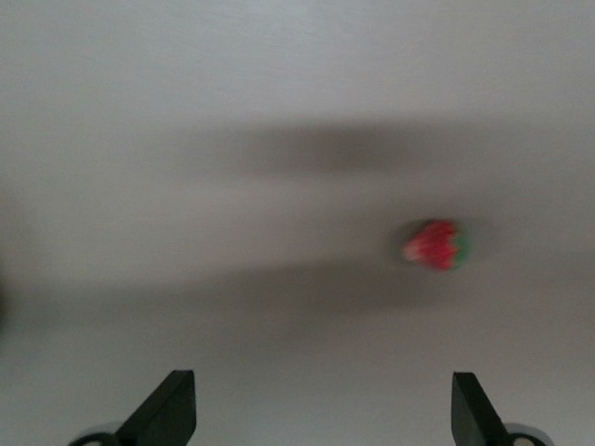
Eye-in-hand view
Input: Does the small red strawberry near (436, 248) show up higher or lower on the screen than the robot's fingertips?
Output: higher
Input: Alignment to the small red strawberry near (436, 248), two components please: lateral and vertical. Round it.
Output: right 6 centimetres, then up 4 centimetres
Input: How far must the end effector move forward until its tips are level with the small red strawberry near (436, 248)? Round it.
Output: 10 centimetres
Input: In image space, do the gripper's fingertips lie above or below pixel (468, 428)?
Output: above
